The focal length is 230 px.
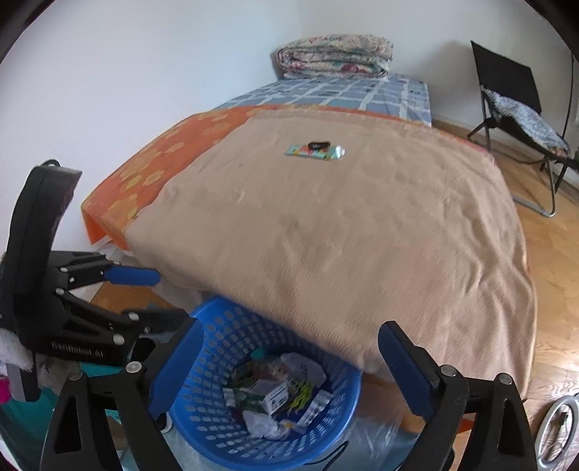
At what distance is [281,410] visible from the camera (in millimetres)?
329

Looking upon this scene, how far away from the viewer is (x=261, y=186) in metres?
0.365

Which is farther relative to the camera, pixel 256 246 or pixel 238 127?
pixel 238 127

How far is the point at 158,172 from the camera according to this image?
52.3 cm

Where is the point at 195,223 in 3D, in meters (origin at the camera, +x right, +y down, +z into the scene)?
(-0.141, -0.019, 0.331)

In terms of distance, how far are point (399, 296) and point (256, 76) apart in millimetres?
1496

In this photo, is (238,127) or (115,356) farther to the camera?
(238,127)

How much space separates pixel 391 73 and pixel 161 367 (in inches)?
79.64

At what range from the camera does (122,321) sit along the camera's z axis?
108mm

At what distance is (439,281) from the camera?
0.713ft

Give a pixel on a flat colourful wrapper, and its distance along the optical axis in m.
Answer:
[315, 151], 0.406 m

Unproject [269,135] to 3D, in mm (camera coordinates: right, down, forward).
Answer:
(-47, -232, 501)

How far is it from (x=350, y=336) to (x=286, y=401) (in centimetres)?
25.2

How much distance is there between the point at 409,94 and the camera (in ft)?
2.925

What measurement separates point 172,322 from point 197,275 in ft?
0.440

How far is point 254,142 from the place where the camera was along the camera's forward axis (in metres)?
0.485

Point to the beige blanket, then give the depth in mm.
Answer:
[344, 237], 273 mm

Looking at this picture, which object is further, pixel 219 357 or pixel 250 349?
pixel 250 349

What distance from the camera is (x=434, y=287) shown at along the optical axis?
214 millimetres
